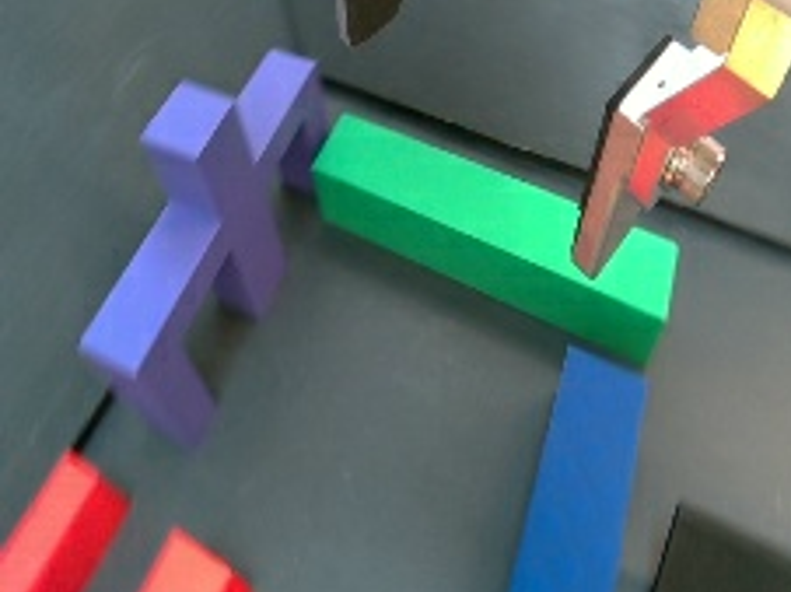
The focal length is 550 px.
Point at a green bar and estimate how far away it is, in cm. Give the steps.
Location: (505, 236)
Edge pixels: (315, 165), (665, 307)
Size in the image = √((665 − 315)² + (307 − 165)²) = 378 px
Real size ≈ 19.5 cm
Depth = focal length × real size ÷ size in the image = 550 × 19.5 ÷ 378 = 28.4 cm
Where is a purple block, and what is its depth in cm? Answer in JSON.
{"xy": [215, 155], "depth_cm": 24.5}
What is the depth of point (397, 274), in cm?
32.3
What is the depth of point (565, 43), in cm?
34.2
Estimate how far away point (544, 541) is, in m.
0.217
